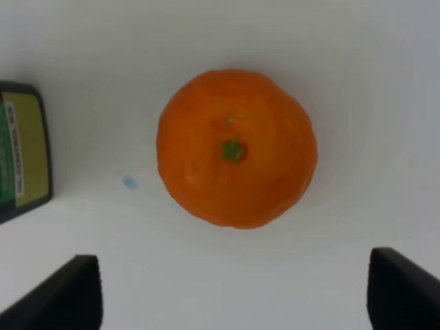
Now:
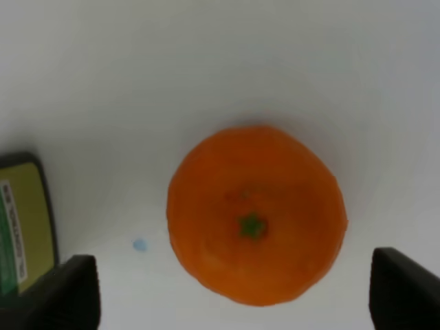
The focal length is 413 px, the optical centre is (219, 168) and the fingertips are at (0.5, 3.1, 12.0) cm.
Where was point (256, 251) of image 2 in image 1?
[236, 174]
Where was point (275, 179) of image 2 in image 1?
[256, 110]
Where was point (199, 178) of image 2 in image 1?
[188, 108]
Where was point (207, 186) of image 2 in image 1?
[194, 115]
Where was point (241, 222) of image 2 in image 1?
[224, 146]
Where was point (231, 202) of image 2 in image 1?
[216, 129]
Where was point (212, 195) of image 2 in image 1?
[199, 122]
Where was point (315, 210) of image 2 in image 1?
[290, 141]
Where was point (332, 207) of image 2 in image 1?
[305, 142]
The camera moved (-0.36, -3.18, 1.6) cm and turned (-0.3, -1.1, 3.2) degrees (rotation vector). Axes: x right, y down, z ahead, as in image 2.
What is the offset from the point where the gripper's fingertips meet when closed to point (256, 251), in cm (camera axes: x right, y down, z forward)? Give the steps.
Match in image 1: (236, 174)
Lens distortion: small
With the camera's turn undone = (236, 174) rotated by (0.3, 1.1, -3.2) degrees = (244, 171)
Disparity in y = 171 - 251 = -80 px
Pixels from centre = 171 - 168 = 3 px
Depth = (focal length * move down - pixels from centre * move ahead) / disparity = (413 * (-3.18) - 3 * 1.6) / (-80) = (-1313.34 - 4.8) / (-80) = -1318.14 / (-80) = 16.5 cm
Right of the camera = (x - centre x) * depth / focal length = (256 - 219) * 16.5 / 413 = 1.5 cm
Down from the camera = (y - centre y) * depth / focal length = (251 - 168) * 16.5 / 413 = 3.3 cm
From the fingertips = (right, down, depth) - fingertips = (1.5, 3.3, 16.5) - (0.5, 3.1, 12.0) = (1.0, 0.2, 4.5) cm
Between the fingers? no
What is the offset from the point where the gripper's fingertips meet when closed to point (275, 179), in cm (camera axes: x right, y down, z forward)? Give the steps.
Match in image 1: (256, 110)
Lens distortion: small
With the camera's turn undone = (256, 110) rotated by (0.3, 1.1, -3.2) degrees = (261, 105)
Disparity in y = 105 - 179 = -74 px
Pixels from centre = 105 - 168 = -63 px
Depth = (focal length * move down - pixels from centre * move ahead) / disparity = (413 * (-3.18) - (-63) * 1.6) / (-74) = (-1313.34 - (-100.8)) / (-74) = -1212.54 / (-74) = 16.4 cm
Right of the camera = (x - centre x) * depth / focal length = (275 - 219) * 16.4 / 413 = 2.2 cm
Down from the camera = (y - centre y) * depth / focal length = (179 - 168) * 16.4 / 413 = 0.4 cm
From the fingertips = (right, down, depth) - fingertips = (2.2, 0.4, 16.4) - (0.5, 3.1, 12.0) = (1.7, -2.7, 4.4) cm
Between the fingers? no
